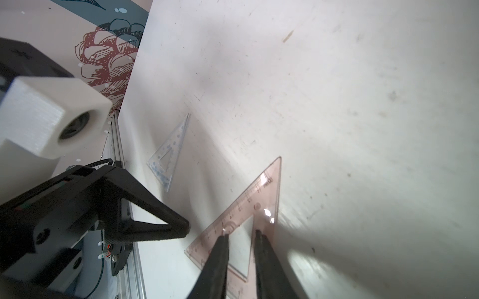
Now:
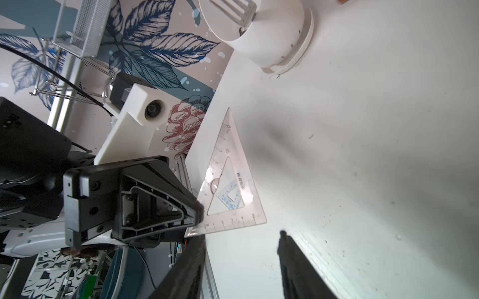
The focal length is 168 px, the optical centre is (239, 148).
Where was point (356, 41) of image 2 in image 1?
out of view
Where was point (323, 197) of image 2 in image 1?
[314, 156]
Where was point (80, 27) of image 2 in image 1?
out of view
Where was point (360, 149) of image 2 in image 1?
[420, 26]
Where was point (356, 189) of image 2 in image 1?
[403, 134]
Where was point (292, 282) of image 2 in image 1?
on the gripper
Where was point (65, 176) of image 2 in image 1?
moved
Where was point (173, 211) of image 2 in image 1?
moved
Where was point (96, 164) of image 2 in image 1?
moved
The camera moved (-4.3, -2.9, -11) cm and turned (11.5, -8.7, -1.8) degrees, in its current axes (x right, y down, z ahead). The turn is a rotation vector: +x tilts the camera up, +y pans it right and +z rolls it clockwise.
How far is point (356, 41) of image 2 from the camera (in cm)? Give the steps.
Same point in image 1: out of view, so can't triangulate
Depth by eye ≈ 20.5 cm
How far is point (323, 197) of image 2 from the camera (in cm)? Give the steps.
Same point in image 1: (314, 156)
Lens distortion: small
Corrected for the turn = (314, 156) rotated by (-11.5, 8.7, 1.8) degrees = (350, 196)
Parallax in x = 350 - 323 = 27 px
Pixels from centre = 350 - 239 = 111 px
Depth = (focal length * move right - pixels from centre * move ahead) / parallax = (168 * (-4.3) - 111 * (-11)) / 27 = (-722.4 - (-1221)) / 27 = 498.6 / 27 = 18.5 cm
